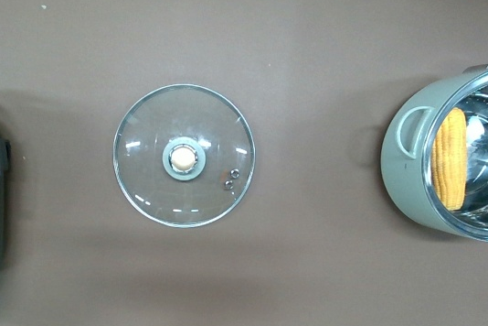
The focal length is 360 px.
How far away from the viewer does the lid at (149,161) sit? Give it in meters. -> 0.605
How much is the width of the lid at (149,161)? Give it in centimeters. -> 24.1
